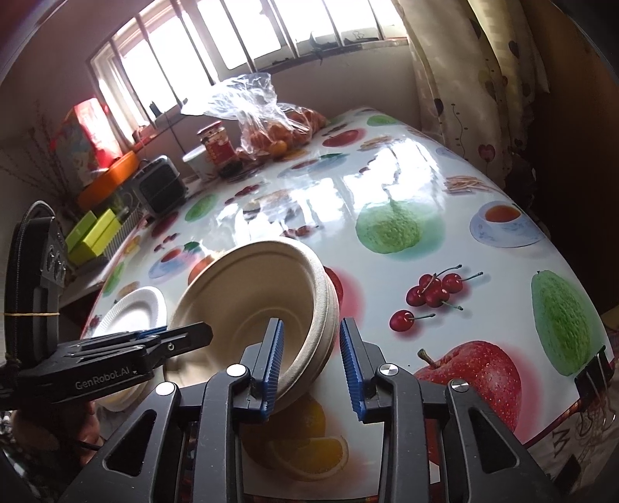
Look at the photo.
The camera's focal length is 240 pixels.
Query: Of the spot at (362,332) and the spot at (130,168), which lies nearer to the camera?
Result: the spot at (362,332)
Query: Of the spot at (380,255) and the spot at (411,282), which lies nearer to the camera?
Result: the spot at (411,282)
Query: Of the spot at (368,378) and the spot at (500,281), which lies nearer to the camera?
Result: the spot at (368,378)
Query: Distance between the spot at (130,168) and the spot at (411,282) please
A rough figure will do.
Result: Roughly 93 centimeters.
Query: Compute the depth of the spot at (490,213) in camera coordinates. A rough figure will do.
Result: 19 centimeters or so.
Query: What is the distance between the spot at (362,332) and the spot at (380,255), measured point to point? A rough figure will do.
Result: I get 8 centimeters.
